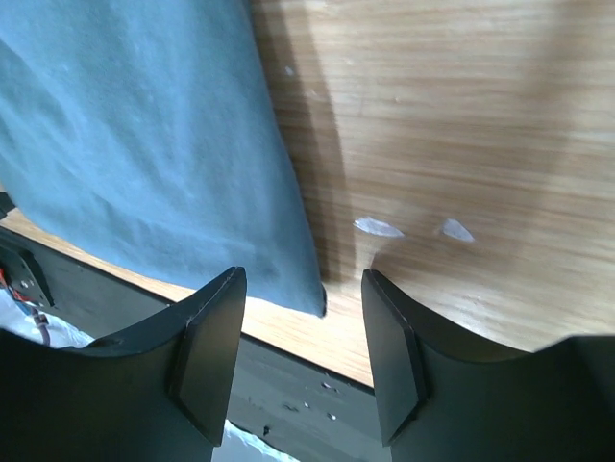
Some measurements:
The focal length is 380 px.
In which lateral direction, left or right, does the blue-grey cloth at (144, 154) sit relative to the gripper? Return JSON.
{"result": "left"}
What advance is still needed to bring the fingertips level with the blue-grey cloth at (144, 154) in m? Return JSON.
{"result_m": 0.041}
